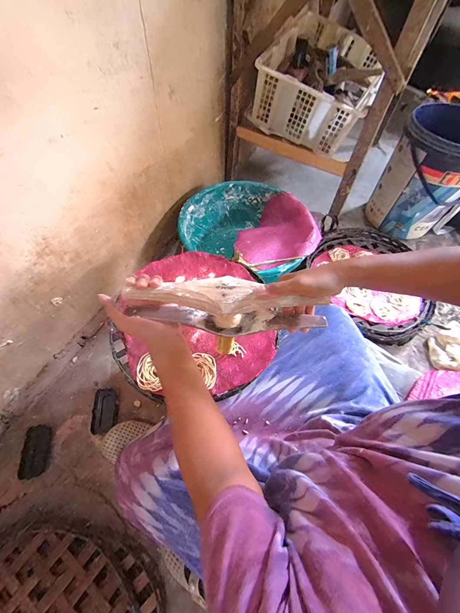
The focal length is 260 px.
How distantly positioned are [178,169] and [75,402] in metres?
0.79

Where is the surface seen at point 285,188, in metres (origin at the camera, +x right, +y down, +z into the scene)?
(0.277, -0.582, 1.307)

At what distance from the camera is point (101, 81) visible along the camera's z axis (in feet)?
1.78

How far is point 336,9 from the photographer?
1246mm

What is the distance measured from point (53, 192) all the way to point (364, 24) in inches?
34.01

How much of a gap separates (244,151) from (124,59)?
0.82 m

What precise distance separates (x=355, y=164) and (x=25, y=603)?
1.43m

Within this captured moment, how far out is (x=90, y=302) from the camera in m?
0.76

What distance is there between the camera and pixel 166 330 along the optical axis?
0.41 metres

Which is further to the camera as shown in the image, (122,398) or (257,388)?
(122,398)

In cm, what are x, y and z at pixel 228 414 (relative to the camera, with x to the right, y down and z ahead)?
(-0.2, 23.4, 56.9)

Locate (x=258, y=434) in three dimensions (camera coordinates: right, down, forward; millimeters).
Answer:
(61, 274, 568)

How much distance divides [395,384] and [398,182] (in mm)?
778

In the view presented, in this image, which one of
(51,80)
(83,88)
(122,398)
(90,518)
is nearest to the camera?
(51,80)

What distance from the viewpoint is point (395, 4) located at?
0.62 m

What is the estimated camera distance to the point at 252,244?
93.7 cm

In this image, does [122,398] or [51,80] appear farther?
[122,398]

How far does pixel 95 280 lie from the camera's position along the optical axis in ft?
2.46

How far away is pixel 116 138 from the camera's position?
2.059 feet

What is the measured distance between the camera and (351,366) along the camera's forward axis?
595 mm

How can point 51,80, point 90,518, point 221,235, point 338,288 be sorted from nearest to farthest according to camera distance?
point 338,288 < point 51,80 < point 90,518 < point 221,235

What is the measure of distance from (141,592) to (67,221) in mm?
786

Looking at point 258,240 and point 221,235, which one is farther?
point 221,235
